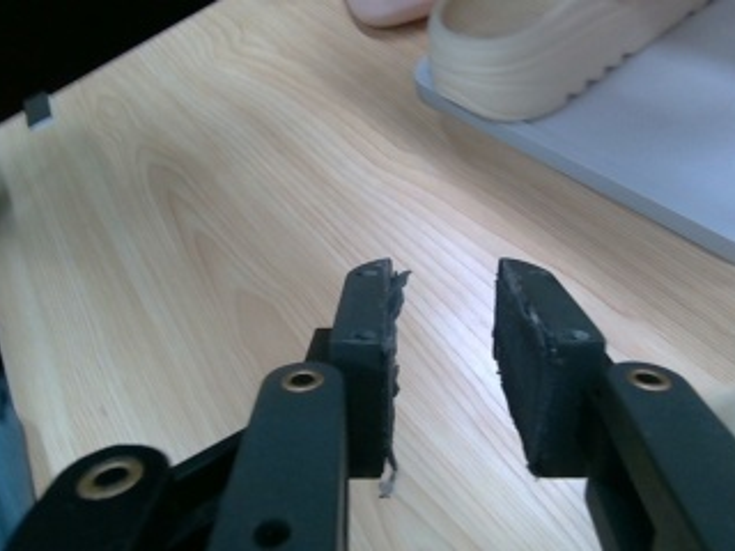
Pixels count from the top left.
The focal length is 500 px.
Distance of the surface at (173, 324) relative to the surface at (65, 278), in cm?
9.5 centimetres
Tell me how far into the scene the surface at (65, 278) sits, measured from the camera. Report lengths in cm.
32.0 centimetres
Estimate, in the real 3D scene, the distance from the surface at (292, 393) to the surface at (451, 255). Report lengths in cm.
19.2 centimetres
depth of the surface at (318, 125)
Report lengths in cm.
33.9 centimetres
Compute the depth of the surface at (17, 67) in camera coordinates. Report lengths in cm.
46.5 centimetres
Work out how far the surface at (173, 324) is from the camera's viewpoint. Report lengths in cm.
27.6 centimetres
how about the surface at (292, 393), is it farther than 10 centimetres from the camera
no
